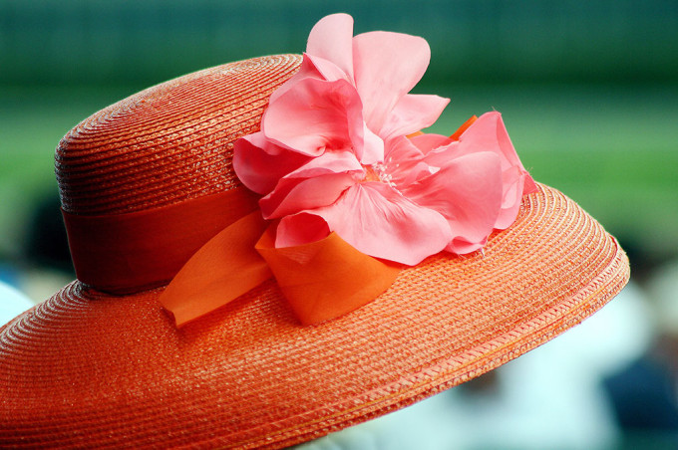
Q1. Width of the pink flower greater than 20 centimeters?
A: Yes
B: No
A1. B

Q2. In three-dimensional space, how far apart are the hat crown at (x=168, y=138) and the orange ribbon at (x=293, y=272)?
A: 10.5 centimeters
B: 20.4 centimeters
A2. A

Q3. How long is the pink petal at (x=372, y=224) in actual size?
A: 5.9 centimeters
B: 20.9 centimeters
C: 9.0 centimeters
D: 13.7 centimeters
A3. C

